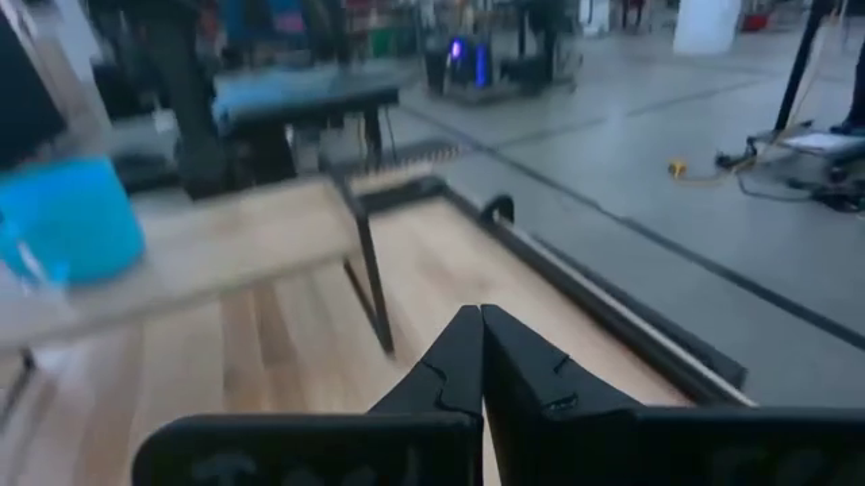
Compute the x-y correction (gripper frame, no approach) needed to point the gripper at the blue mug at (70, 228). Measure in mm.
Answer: Shift 308 millimeters left and 57 millimeters down.
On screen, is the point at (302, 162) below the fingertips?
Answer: No.
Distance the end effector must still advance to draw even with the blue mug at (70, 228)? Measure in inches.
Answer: 9.4 inches or so.
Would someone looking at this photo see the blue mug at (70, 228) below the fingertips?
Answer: No.
